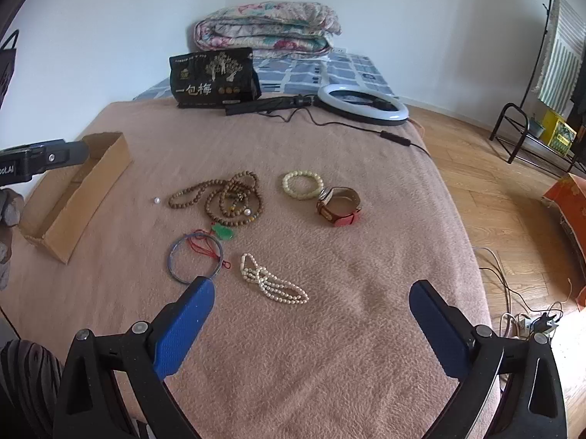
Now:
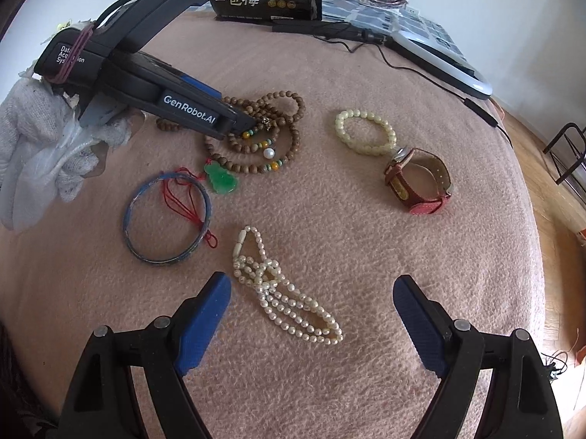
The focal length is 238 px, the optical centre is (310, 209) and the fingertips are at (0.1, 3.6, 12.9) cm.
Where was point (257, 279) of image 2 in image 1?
[256, 278]
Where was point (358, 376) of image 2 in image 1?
[323, 318]
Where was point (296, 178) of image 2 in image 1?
[265, 223]
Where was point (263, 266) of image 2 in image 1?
[258, 270]
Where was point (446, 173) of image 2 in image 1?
[357, 196]
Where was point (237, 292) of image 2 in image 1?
[247, 288]
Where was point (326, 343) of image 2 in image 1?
[300, 303]
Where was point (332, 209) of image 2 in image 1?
[289, 235]
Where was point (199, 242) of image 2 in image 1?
[220, 267]
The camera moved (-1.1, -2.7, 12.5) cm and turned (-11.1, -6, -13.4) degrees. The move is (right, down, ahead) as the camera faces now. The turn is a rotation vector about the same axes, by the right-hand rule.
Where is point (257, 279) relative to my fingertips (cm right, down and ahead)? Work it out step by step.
Match in image 1: (256, 278)
Lens distortion: small
With the camera's turn undone = (256, 278) rotated by (11.1, 6, 13.4) degrees = (274, 219)
Parallax in y = 219 - 279 = -60 px
Pixels from centre = 219 - 209 = 10 px
Depth = (focal length · move down - pixels from centre · move ahead) / parallax = (238 · (-2.7) - 10 · 12.5) / (-60) = (-642.6 - 125) / (-60) = -767.6 / (-60) = 12.8 cm
Right of the camera ≈ -3.0 cm
Down from the camera ≈ 4.0 cm
From the fingertips = (right, down, depth) - fingertips = (-3.0, 4.0, 12.8) - (0.1, 3.6, 12.9) = (-3.1, 0.4, -0.1) cm
Would the fingertips close on that exact spot? maybe
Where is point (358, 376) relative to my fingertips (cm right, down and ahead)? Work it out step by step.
Match in image 1: (323, 318)
Lens distortion: too large to triangulate
Depth ≈ 10.9 cm
Right of the camera ≈ 2.7 cm
Down from the camera ≈ 9.5 cm
From the fingertips = (right, down, depth) - fingertips = (2.7, 9.5, 10.9) - (0.1, 3.6, 12.9) = (2.6, 5.9, -2.0) cm
Would the fingertips close on that exact spot? no
